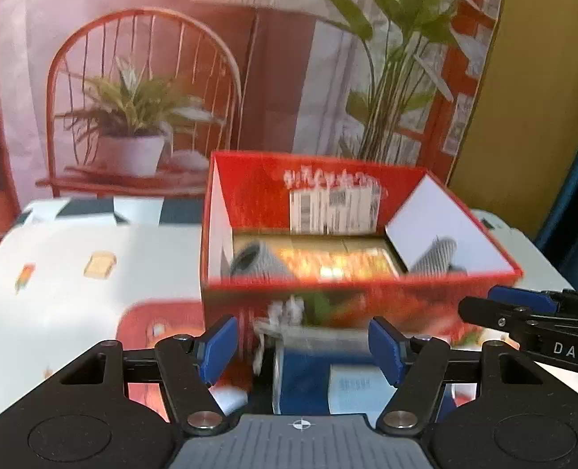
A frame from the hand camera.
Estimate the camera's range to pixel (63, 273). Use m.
0.352 metres
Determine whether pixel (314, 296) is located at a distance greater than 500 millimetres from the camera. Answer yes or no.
No
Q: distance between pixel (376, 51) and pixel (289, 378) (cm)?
57.7 centimetres
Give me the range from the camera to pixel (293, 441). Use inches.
2.1 inches
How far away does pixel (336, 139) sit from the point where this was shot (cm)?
65.5 centimetres
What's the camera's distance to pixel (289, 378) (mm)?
230 millimetres
